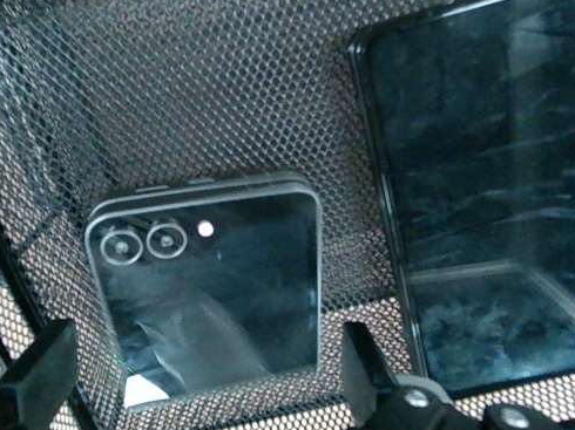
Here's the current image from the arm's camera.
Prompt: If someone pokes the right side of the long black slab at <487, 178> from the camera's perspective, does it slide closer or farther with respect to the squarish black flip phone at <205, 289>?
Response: closer

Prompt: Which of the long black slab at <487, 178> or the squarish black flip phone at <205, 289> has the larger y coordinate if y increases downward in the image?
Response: the squarish black flip phone

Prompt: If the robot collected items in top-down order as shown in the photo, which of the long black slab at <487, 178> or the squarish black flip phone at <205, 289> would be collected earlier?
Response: the long black slab

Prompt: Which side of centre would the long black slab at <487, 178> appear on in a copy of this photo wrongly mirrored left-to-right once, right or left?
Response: left

